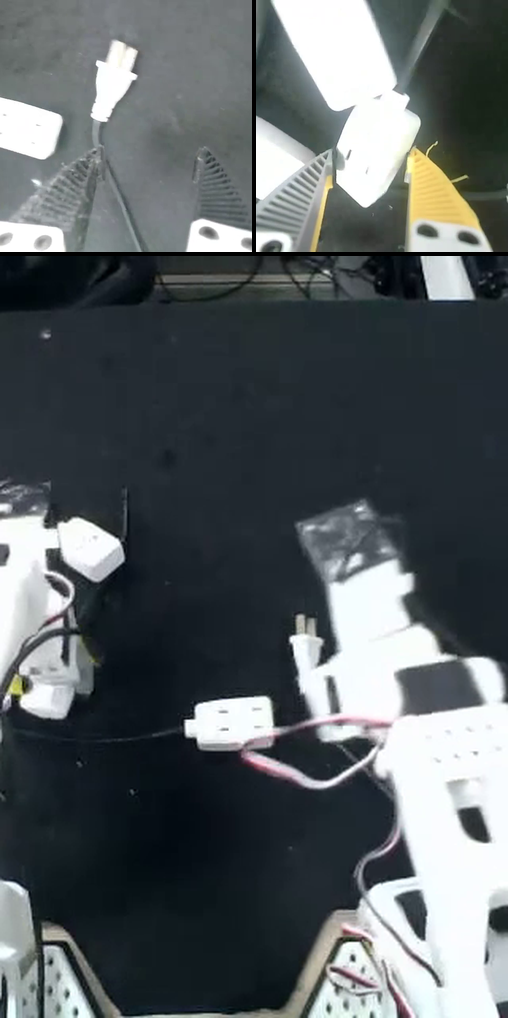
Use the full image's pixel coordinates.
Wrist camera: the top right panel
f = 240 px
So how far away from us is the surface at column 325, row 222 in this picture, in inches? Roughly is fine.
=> 6 inches
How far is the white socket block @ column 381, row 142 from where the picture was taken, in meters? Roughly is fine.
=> 0.12 meters
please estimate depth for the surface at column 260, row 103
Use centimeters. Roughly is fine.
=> 12 centimeters
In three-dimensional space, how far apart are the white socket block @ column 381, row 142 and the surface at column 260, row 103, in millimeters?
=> 64 millimeters
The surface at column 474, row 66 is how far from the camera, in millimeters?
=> 119 millimeters
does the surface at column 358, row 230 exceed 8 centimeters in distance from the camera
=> yes
